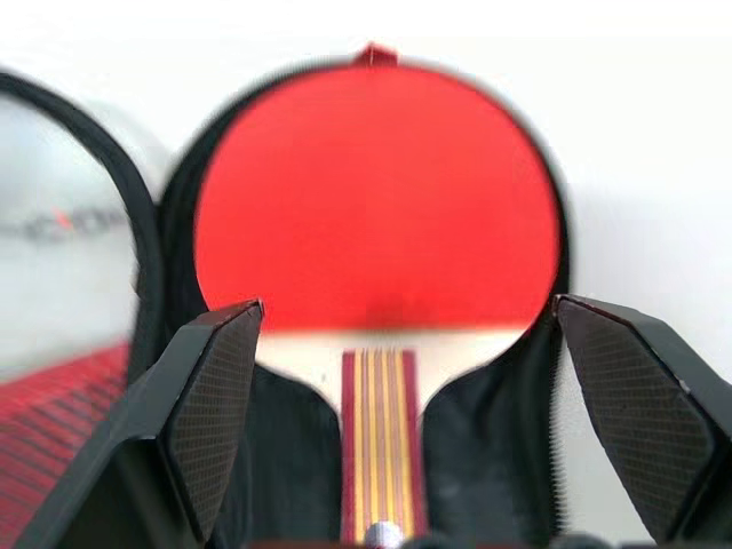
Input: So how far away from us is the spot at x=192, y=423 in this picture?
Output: Roughly 6.6 centimetres.
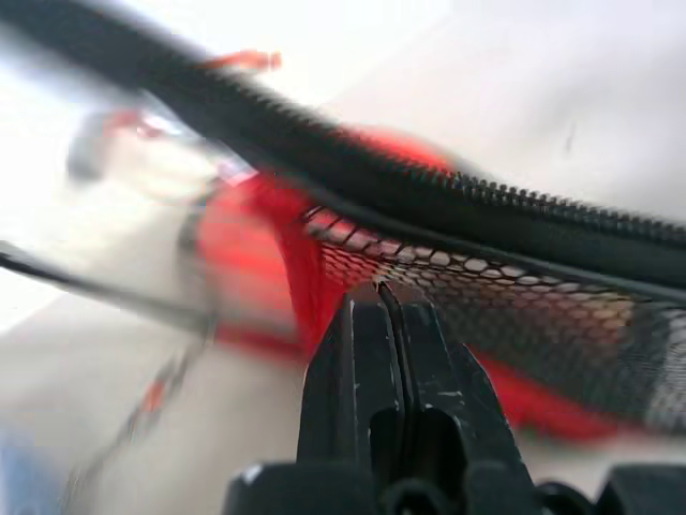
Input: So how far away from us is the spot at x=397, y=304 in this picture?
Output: Roughly 7.7 centimetres.
